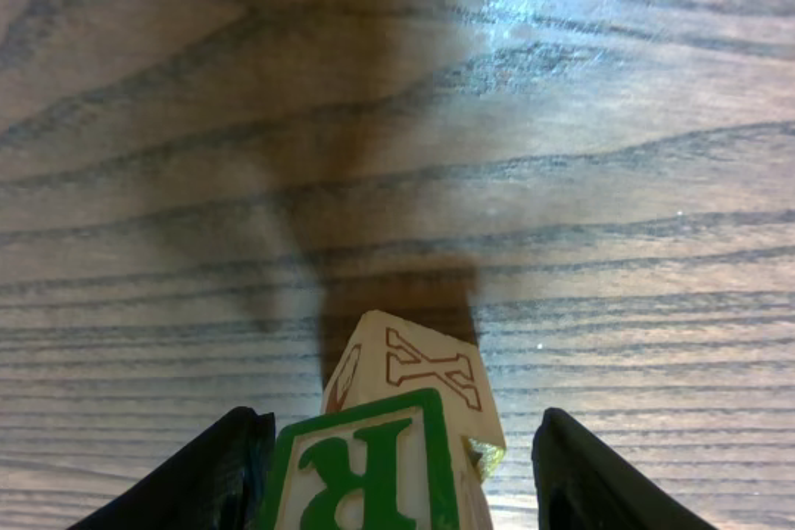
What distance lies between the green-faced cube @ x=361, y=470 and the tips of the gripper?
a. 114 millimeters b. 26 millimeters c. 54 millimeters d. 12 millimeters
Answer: b. 26 millimeters
